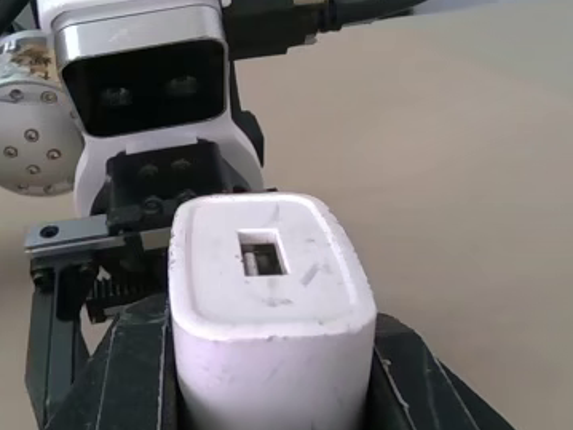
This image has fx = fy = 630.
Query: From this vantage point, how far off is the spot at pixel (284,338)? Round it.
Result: Its depth is about 6cm.
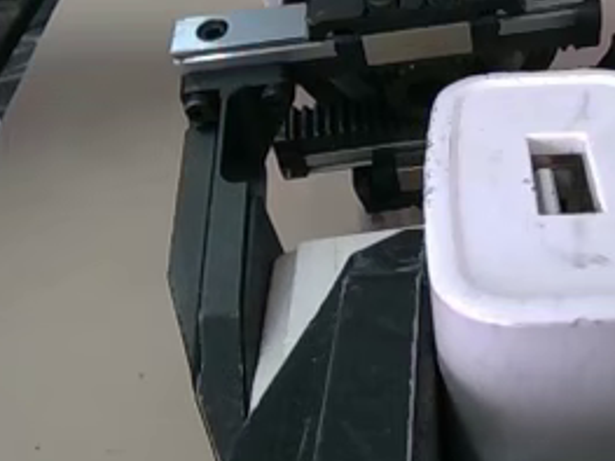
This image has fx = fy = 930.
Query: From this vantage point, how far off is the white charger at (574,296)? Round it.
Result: Its depth is about 6cm.
